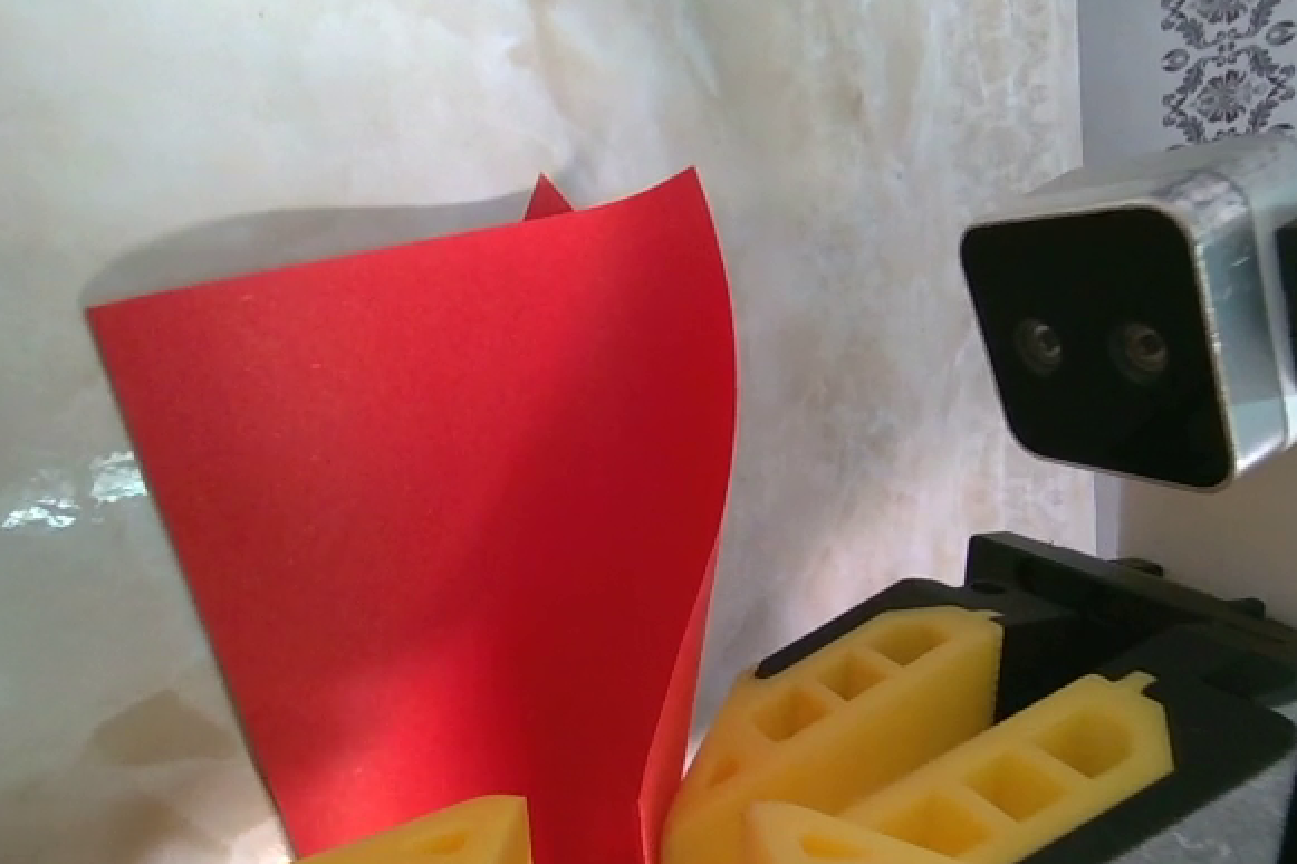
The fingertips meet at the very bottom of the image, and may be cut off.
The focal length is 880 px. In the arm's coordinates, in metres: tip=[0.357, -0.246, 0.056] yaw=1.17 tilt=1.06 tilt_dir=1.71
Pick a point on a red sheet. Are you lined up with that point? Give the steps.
Red sheet: pixel (436, 458)
Going straight down, the gripper lands at: (393, 782)
Error right in the picture ≈ 0.006 m
Error up in the picture ≈ 0.043 m
Picture right, in the arm's axes = (cos(yaw), sin(yaw)) = (cos(1.17), sin(1.17)) = (0.390, 0.921)
Picture up, in the arm's axes = (-sin(yaw), cos(yaw)) = (-0.921, 0.390)
Move = error right × picture right + error up × picture up = 0.006 × (0.390, 0.921) + 0.043 × (-0.921, 0.390) = (-0.037, 0.022) m
Goal = tip + move = (0.357, -0.246) + (-0.037, 0.022) = (0.320, -0.224) m
Distance to move = √((-0.037)² + 0.022²) = 0.043 m
Lined up (within 0.02 m)? 0.043 ≥ 0.02, so no
